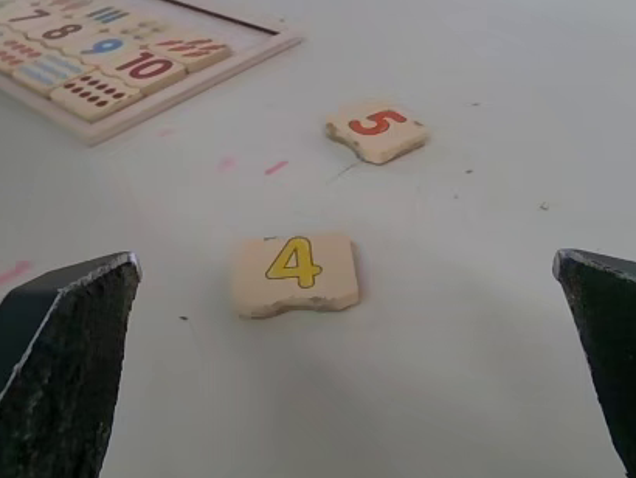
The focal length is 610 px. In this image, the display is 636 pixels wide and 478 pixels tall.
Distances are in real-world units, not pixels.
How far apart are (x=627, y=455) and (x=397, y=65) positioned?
8.96 inches

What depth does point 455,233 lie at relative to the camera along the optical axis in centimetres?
19.5

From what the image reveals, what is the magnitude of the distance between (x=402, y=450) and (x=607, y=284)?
0.067 metres

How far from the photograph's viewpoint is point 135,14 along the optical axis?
33.3 cm

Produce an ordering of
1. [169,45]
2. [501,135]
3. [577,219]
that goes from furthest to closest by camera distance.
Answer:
[169,45] → [501,135] → [577,219]

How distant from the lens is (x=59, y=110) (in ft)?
0.855

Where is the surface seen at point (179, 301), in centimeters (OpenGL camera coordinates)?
(-4.0, -1.8, -17.5)

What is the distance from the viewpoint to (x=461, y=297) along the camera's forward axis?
6.86 inches

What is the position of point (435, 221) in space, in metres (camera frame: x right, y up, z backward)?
(0.037, 0.006, -0.200)

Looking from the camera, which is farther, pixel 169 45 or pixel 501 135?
pixel 169 45

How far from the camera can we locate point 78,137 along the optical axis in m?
0.246

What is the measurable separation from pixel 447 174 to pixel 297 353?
93 mm

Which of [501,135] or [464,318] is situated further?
[501,135]

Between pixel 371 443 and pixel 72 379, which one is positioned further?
pixel 371 443

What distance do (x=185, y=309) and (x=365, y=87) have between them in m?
0.142

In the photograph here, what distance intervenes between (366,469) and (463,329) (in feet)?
0.160

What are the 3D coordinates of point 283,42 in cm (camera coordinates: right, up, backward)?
(-1.8, 9.8, -30.5)

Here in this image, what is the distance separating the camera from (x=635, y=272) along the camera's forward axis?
3.35 inches

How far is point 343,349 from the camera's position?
0.529 feet

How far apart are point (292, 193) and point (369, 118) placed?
5.0 centimetres

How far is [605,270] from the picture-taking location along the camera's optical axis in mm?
90

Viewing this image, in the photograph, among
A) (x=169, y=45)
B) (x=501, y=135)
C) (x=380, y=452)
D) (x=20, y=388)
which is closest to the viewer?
(x=20, y=388)

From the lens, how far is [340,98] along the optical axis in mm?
263
